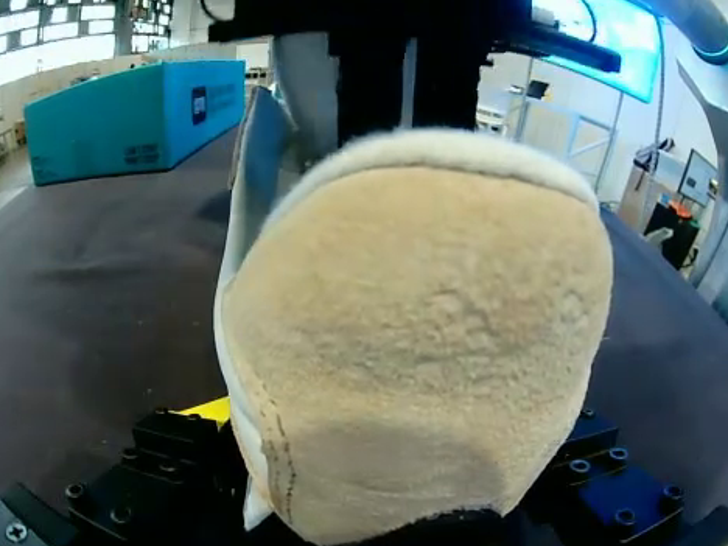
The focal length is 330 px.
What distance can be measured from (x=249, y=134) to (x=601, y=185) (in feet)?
12.430

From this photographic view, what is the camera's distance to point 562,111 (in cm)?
269.6

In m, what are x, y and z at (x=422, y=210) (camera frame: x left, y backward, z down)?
(-0.008, -0.044, -0.009)

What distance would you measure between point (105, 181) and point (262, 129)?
15.39 inches

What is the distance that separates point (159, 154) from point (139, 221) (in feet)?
0.489

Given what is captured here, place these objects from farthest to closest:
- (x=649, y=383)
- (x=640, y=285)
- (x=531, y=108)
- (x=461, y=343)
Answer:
1. (x=531, y=108)
2. (x=640, y=285)
3. (x=649, y=383)
4. (x=461, y=343)

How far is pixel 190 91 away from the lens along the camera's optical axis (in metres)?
0.357

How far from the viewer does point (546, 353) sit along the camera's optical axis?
4.5 centimetres

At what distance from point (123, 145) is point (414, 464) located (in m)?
0.462

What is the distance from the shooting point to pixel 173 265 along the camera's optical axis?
197 mm

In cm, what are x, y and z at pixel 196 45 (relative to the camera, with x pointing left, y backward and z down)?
(297.0, -418.2, -394.7)

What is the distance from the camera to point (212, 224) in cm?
24.6

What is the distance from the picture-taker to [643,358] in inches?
6.32

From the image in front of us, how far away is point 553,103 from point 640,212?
168.0 centimetres

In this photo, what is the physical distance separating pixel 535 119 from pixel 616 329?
387.6cm

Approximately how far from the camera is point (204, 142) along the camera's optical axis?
443mm

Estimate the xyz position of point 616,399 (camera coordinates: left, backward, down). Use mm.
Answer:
(-142, -135, 72)

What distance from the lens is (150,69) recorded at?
267mm

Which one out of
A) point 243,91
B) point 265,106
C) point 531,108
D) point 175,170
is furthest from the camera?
point 531,108

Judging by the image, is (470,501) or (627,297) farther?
(627,297)

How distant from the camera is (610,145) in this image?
2.274 m

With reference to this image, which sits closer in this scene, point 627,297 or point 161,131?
point 627,297

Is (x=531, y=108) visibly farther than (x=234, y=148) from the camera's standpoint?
Yes
